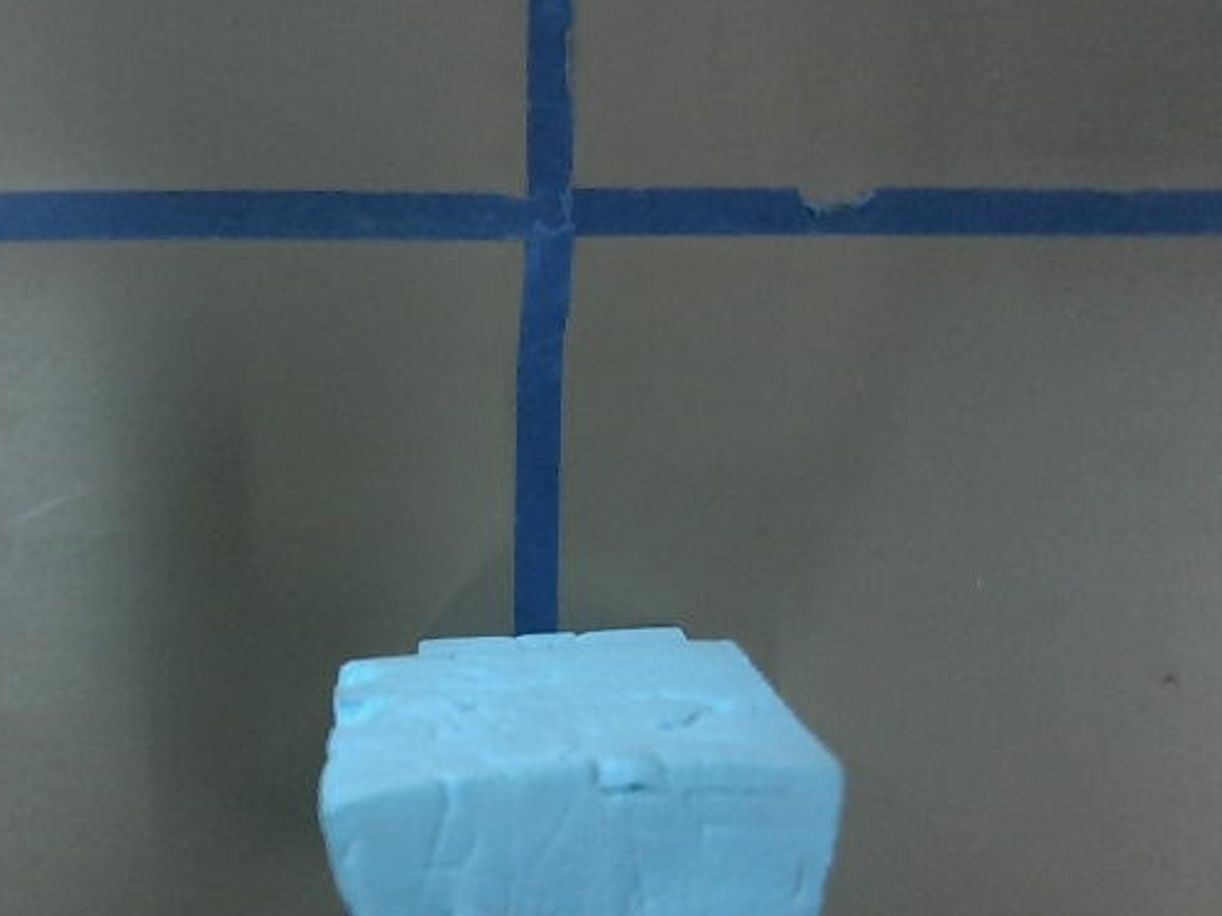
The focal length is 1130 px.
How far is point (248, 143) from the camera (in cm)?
23.3
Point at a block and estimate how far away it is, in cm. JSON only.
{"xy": [579, 826], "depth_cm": 15.1}
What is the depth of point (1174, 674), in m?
0.269
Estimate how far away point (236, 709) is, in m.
0.259
